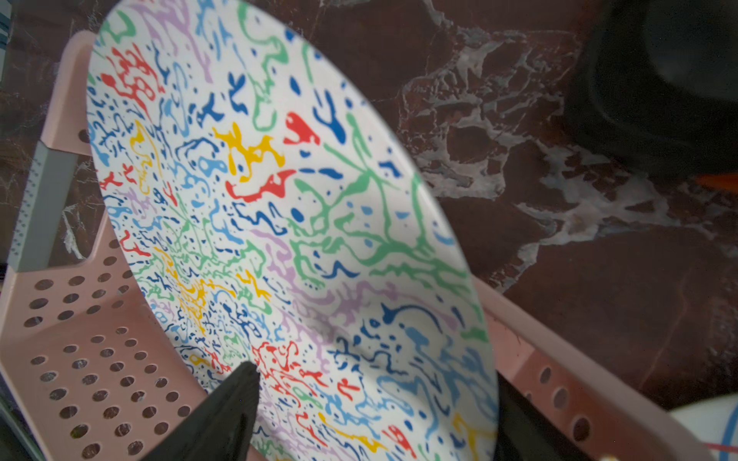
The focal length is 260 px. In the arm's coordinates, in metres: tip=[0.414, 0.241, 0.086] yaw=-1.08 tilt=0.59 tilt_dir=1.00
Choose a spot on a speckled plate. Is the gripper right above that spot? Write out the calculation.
Speckled plate: at (296, 258)
Where the gripper would land: (365, 372)
Offset right in the image ≈ -0.024 m
Offset up in the image ≈ 0.039 m
Image right, in the arm's axes = (cos(yaw), sin(yaw)) = (cos(-1.08), sin(-1.08)) = (0.471, -0.882)
Image up, in the arm's axes = (-sin(yaw), cos(yaw)) = (0.882, 0.471)
Move = offset right × image right + offset up × image up = -0.024 × (0.471, -0.882) + 0.039 × (0.882, 0.471) = (0.023, 0.040) m
Goal = tip + move = (0.414, 0.241) + (0.023, 0.040) = (0.437, 0.281) m
Distance to move = √(0.023² + 0.040²) = 0.046 m
Lined up (within 0.02 m)? 0.046 ≥ 0.02, so no
